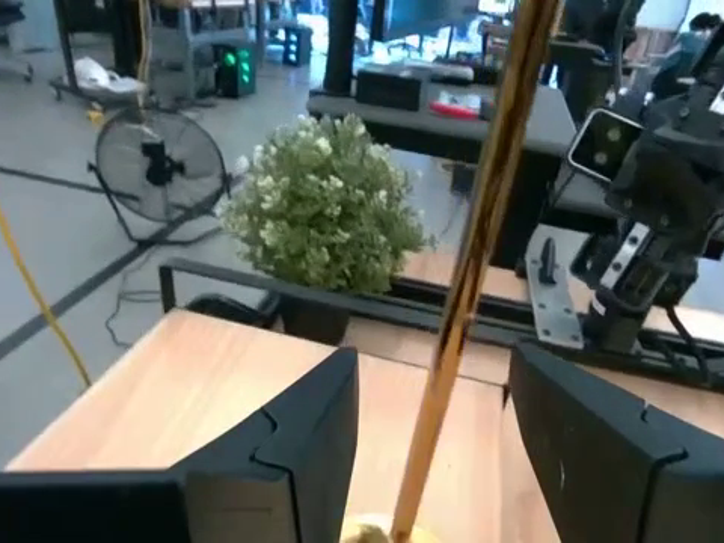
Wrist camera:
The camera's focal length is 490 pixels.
Along the viewing direction, how far away is the slim stem seen at [469, 279]? Reply in plain English.

Its depth is about 0.3 feet.

Between pixel [629, 430] and pixel [91, 42], which is further from where the shot was taken? Reply in plain English.

The more distant is pixel [91, 42].

For this image, determine the depth of pixel [8, 220]. Reply in plain English.

Estimated at 7.6 feet.

what is distance of pixel [154, 138] to the camera
Reply in plain English.

Somewhere near 7.2 feet.

What distance is pixel [337, 131] from the camera at? Reply in plain English.

Close to 1.4 feet.

Need depth of pixel [213, 371] from the camera. Reply in plain English.

0.8 feet from the camera.

